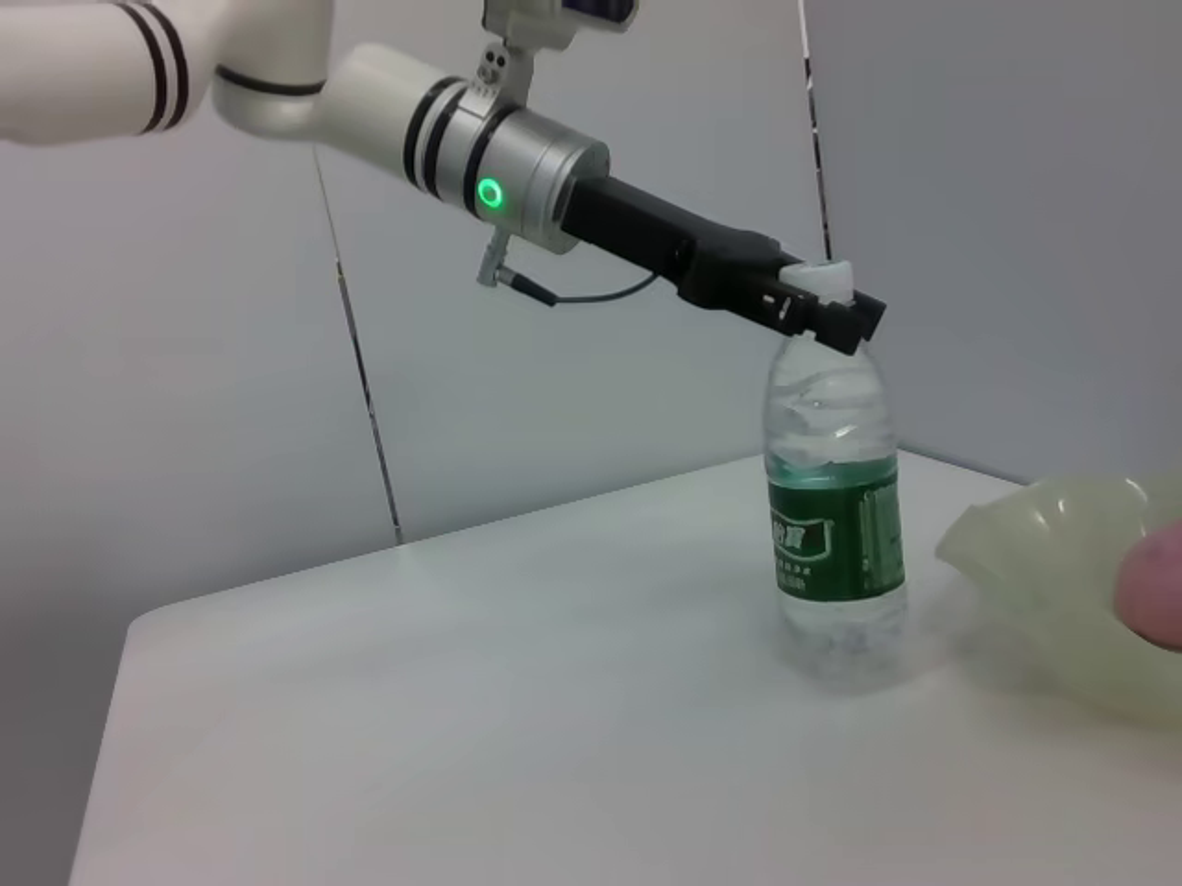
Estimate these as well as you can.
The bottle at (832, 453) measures 2.2 in across.
